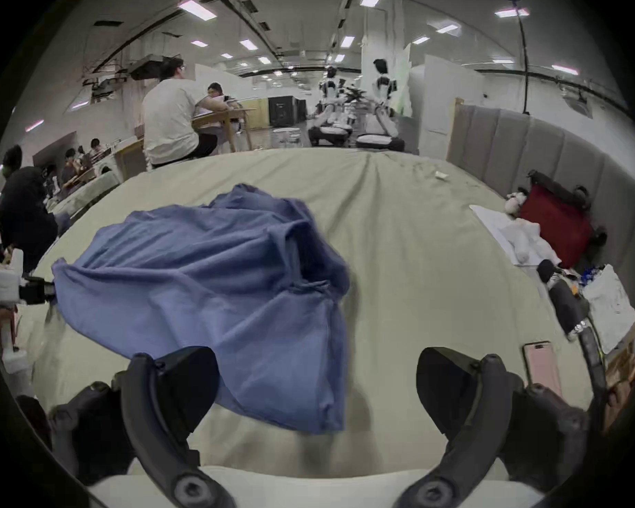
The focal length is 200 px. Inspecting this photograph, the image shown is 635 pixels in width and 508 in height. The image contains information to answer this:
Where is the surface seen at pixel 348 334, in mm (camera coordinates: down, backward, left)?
(77, -175, -30)

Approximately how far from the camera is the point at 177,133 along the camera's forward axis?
93.7cm

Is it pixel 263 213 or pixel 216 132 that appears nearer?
pixel 263 213

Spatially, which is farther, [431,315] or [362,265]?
[362,265]

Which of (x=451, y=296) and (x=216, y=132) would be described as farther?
(x=216, y=132)

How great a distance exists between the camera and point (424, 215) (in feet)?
1.158

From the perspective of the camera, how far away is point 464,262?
0.250 meters

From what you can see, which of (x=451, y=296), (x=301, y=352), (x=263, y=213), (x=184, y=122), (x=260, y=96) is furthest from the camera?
(x=260, y=96)

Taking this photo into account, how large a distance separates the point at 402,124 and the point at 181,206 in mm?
3759

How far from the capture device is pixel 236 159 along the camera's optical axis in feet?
2.384

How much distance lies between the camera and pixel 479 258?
257 millimetres

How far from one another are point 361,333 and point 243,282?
132mm

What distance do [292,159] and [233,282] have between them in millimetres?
590

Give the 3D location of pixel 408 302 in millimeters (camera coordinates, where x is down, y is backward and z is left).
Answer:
(54, -202, -102)

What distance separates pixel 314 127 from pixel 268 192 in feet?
11.134

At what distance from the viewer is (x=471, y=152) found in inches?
24.49

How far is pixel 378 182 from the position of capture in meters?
0.475

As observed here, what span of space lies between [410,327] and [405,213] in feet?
0.806

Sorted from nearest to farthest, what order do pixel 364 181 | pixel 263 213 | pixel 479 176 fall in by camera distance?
1. pixel 263 213
2. pixel 364 181
3. pixel 479 176

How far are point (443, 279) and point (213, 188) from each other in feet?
1.830

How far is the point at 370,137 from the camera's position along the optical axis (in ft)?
7.863

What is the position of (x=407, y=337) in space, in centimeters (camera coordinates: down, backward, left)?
(8.3, -16.9, -8.9)

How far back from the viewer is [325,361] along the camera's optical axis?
152 millimetres
